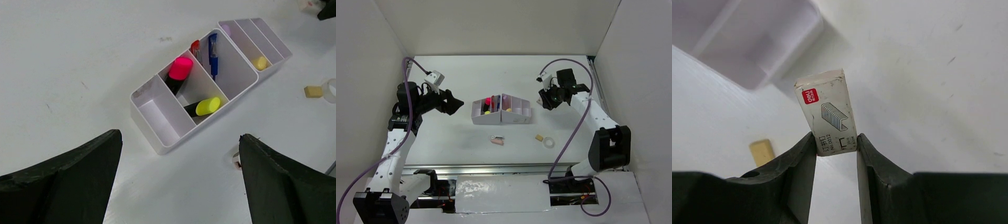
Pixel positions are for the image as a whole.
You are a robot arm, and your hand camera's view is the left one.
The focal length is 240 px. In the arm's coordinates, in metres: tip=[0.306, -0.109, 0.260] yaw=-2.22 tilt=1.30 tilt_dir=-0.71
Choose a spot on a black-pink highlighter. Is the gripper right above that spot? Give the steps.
Black-pink highlighter: at (178, 71)
Spot straight below the gripper: (150, 184)
Gap right in the picture ≈ 0.023 m
Gap up in the picture ≈ 0.144 m
Picture right, in the arm's axes = (cos(yaw), sin(yaw)) = (cos(-2.22), sin(-2.22)) = (-0.605, -0.797)
Picture up, in the arm's axes = (-sin(yaw), cos(yaw)) = (0.797, -0.605)
Move = gap right × picture right + gap up × picture up = 0.023 × (-0.605, -0.797) + 0.144 × (0.797, -0.605) = (0.101, -0.105) m
Goal = tip + move = (0.306, -0.109) + (0.101, -0.105) = (0.407, -0.214) m
Length of the move = √(0.101² + (-0.105)²) = 0.146 m
Lined up (within 0.02 m)? 0.146 ≥ 0.02, so no
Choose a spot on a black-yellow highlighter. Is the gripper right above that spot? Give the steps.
Black-yellow highlighter: at (206, 106)
Spot straight below the gripper: (150, 184)
Gap right in the picture ≈ 0.062 m
Gap up in the picture ≈ 0.092 m
Picture right, in the arm's axes = (cos(yaw), sin(yaw)) = (cos(-2.22), sin(-2.22)) = (-0.605, -0.797)
Picture up, in the arm's axes = (-sin(yaw), cos(yaw)) = (0.797, -0.605)
Move = gap right × picture right + gap up × picture up = 0.062 × (-0.605, -0.797) + 0.092 × (0.797, -0.605) = (0.036, -0.105) m
Goal = tip + move = (0.306, -0.109) + (0.036, -0.105) = (0.342, -0.214) m
Length of the move = √(0.036² + (-0.105)²) = 0.111 m
Lined up (within 0.02 m)? 0.111 ≥ 0.02, so no
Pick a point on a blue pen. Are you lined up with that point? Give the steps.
Blue pen: at (212, 58)
Spot straight below the gripper: (150, 184)
Gap right in the picture ≈ 0.072 m
Gap up in the picture ≈ 0.170 m
Picture right, in the arm's axes = (cos(yaw), sin(yaw)) = (cos(-2.22), sin(-2.22)) = (-0.605, -0.797)
Picture up, in the arm's axes = (-sin(yaw), cos(yaw)) = (0.797, -0.605)
Move = gap right × picture right + gap up × picture up = 0.072 × (-0.605, -0.797) + 0.170 × (0.797, -0.605) = (0.092, -0.160) m
Goal = tip + move = (0.306, -0.109) + (0.092, -0.160) = (0.398, -0.269) m
Length of the move = √(0.092² + (-0.160)²) = 0.185 m
Lined up (within 0.02 m)? 0.185 ≥ 0.02, so no
